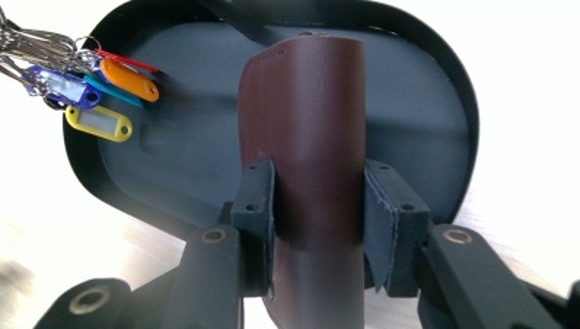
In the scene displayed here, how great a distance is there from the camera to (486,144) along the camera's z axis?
0.155 metres

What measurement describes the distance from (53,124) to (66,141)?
7.6cm

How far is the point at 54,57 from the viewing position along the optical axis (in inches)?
7.58

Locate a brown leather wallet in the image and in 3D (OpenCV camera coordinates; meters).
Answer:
[311, 144], at (0.006, -0.006, 0.089)

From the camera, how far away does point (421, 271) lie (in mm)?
72

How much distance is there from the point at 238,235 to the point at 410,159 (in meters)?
0.123

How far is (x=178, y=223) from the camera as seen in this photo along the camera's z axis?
0.754 feet

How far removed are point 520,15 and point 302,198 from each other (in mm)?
150

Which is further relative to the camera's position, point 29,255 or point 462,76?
point 29,255

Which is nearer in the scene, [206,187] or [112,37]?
[206,187]

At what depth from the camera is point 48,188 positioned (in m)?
0.300

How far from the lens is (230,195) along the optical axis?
213mm

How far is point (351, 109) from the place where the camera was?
3.56 inches

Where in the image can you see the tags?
(101, 86)

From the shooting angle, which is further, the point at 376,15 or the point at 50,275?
the point at 50,275

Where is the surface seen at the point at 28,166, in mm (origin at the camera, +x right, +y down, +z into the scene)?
(-266, 2, 318)

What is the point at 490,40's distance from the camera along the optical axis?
158 mm

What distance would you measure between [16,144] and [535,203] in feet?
1.452

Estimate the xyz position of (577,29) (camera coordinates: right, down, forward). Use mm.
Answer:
(130, -61, 144)
